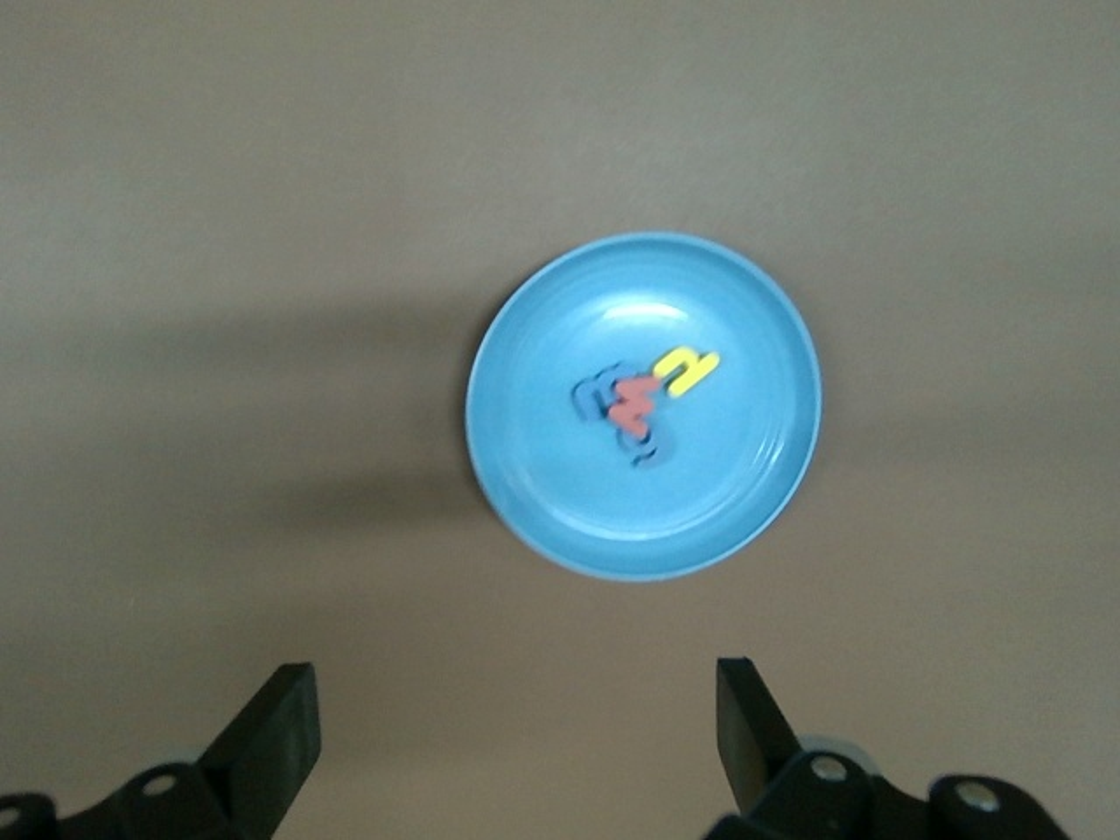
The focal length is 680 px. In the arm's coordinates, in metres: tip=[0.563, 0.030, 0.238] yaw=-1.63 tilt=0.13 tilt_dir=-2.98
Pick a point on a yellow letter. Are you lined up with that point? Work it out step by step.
Yellow letter: at (683, 371)
Spot straight below the gripper: (529, 428)
Error right in the picture ≈ 0.089 m
Error up in the picture ≈ 0.032 m
Picture right, in the arm's axes = (cos(yaw), sin(yaw)) = (cos(-1.63), sin(-1.63)) = (-0.059, -0.998)
Picture up, in the arm's axes = (-sin(yaw), cos(yaw)) = (0.998, -0.059)
Move = error right × picture right + error up × picture up = 0.089 × (-0.059, -0.998) + 0.032 × (0.998, -0.059) = (0.027, -0.091) m
Goal = tip + move = (0.563, 0.030) + (0.027, -0.091) = (0.590, -0.061) m
Distance to move = √(0.027² + (-0.091)²) = 0.095 m
Lined up (within 0.02 m)? 0.095 ≥ 0.02, so no
